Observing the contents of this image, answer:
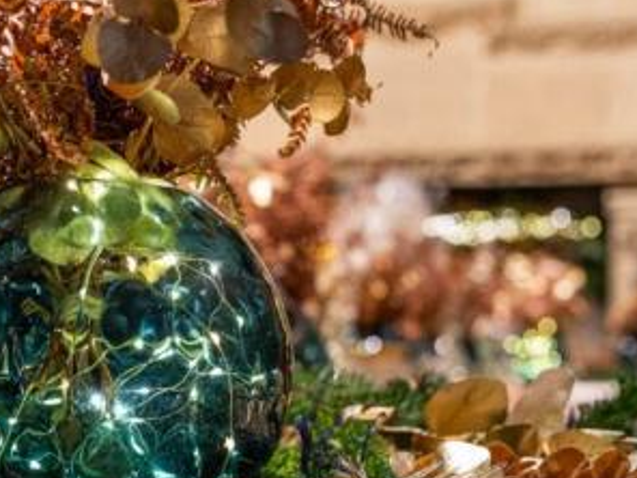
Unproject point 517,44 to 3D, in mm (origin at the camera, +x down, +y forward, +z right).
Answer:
(-914, 7261, 933)

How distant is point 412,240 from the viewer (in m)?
3.03

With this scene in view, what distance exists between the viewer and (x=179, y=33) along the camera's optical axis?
0.60 meters

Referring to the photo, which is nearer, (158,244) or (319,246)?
(158,244)

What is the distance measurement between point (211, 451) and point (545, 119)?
21.9 feet

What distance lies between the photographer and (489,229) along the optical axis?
7372 millimetres

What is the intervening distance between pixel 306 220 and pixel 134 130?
4.20 feet

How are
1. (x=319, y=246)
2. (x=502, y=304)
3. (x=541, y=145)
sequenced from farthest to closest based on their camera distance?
(x=541, y=145) > (x=502, y=304) > (x=319, y=246)

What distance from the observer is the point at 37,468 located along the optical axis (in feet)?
1.94

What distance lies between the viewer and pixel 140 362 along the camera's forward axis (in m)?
0.60

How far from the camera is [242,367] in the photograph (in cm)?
63

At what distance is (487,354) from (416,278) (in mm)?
307

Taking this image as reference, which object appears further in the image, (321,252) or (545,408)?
(321,252)

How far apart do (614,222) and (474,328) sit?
394 centimetres

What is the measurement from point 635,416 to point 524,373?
1874 millimetres

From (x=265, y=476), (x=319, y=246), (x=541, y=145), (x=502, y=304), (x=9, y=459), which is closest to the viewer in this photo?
(x=9, y=459)

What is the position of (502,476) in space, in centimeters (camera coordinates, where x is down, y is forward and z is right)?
(10, 65, 8)

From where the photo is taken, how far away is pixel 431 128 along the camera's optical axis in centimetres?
735

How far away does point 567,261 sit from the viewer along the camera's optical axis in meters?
7.23

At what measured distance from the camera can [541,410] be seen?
0.79 m

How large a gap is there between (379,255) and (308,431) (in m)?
2.21

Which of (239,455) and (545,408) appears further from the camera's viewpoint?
(545,408)

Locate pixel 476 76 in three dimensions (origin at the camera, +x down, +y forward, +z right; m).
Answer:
(-0.77, 7.33, 0.75)
